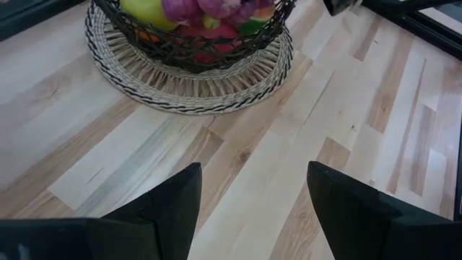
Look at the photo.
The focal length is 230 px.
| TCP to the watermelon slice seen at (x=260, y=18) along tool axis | 21.9cm |
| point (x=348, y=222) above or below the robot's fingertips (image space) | Below |
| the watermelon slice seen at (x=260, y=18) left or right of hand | Right |
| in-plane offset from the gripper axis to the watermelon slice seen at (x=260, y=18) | 2.3cm right / 9.0cm up |
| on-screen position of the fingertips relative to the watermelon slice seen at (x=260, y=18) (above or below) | Below |
